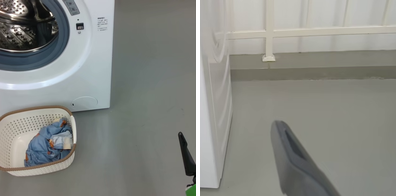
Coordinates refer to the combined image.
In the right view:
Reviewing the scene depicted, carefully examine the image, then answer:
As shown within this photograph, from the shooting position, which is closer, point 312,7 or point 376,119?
point 376,119

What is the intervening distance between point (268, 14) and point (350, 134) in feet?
2.297

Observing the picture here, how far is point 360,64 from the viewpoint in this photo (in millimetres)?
1337

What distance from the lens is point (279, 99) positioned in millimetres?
1103

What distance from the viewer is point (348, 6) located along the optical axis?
1.287 m

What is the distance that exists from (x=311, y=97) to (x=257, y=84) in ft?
0.912

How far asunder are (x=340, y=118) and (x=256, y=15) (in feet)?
2.228

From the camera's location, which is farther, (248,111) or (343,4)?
(343,4)

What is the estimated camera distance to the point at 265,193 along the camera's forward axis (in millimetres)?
658

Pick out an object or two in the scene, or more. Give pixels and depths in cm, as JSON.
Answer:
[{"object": "white railing", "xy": [341, 30], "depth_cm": 130.9}]

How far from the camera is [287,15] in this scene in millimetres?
1291

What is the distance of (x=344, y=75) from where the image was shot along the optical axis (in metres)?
1.322

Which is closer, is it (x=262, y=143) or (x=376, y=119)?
(x=262, y=143)

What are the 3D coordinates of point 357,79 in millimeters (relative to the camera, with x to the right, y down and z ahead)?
(284, -96, 1335)

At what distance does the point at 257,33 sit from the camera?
4.090 feet

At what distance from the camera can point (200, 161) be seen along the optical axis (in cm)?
55.8

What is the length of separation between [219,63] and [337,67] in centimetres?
78.0

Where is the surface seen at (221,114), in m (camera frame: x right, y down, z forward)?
(-0.215, 0.049, 0.663)
